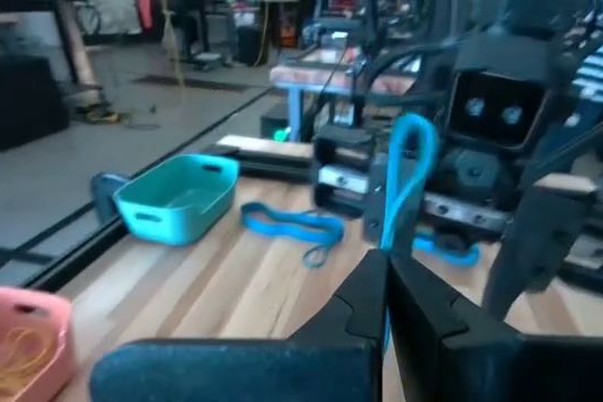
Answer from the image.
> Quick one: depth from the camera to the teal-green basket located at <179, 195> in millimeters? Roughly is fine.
536 mm.
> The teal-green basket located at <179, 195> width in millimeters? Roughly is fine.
161 mm.
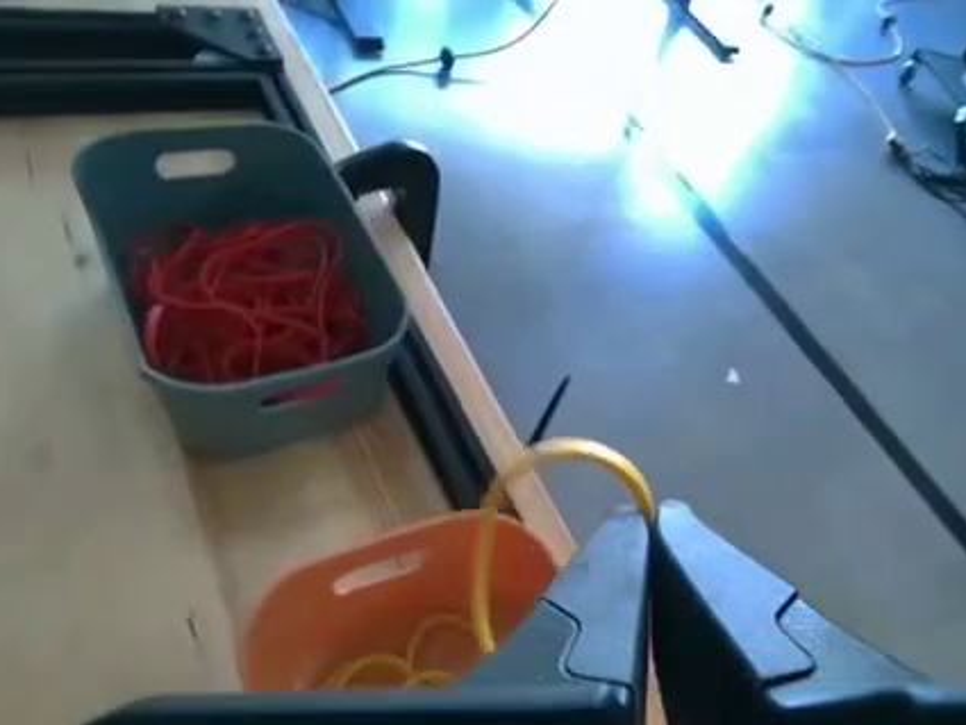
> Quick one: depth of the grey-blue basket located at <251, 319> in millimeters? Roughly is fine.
310 mm.
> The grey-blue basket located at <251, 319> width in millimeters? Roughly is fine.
103 mm.
